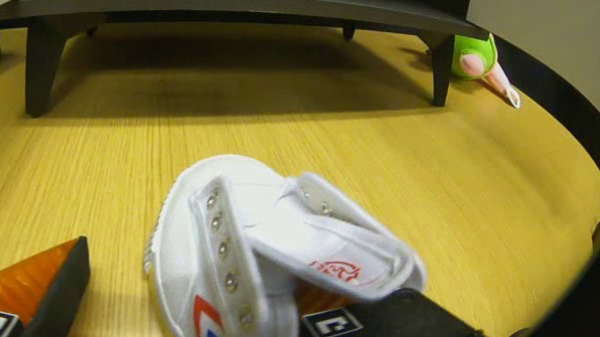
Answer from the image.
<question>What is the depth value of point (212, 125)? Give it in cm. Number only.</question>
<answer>25.8</answer>
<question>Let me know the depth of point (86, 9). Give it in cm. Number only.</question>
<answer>16.2</answer>
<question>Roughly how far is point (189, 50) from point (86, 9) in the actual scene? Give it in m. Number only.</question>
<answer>0.208</answer>
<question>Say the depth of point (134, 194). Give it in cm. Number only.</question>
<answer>18.5</answer>
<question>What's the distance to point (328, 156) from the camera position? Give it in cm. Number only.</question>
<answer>26.0</answer>
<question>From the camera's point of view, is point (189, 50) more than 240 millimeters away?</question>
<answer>Yes</answer>
